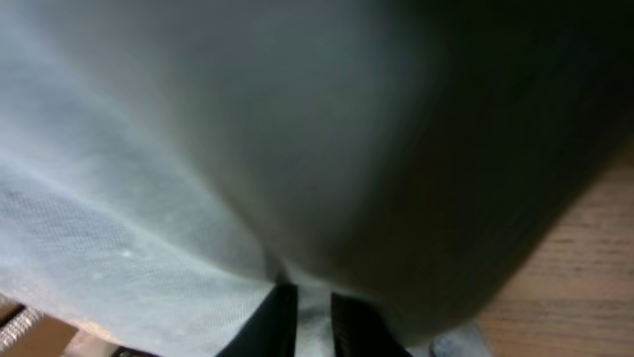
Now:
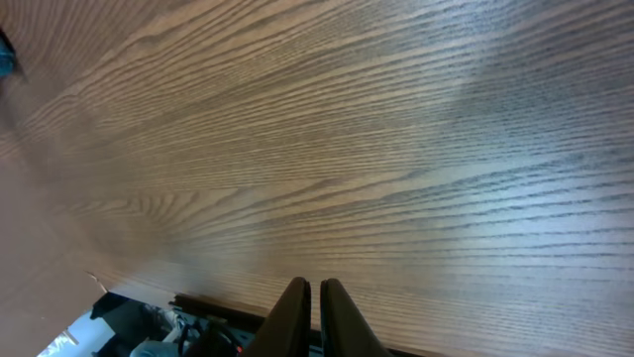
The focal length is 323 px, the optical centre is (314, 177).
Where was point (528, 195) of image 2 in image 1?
out of view
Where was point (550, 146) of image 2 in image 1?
out of view
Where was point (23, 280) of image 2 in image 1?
out of view
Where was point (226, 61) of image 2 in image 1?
out of view
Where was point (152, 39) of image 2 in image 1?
out of view
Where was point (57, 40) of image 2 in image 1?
out of view
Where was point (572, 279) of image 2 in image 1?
out of view
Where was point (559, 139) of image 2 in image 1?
out of view
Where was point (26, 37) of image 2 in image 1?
out of view
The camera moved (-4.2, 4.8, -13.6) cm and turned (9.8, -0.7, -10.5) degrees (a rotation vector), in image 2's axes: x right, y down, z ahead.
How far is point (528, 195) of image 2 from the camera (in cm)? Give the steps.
Same point in image 1: out of view, so can't triangulate
Estimated depth ≈ 18.6 cm
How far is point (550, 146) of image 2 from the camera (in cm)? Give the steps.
Same point in image 1: out of view, so can't triangulate
Estimated depth ≈ 16.8 cm
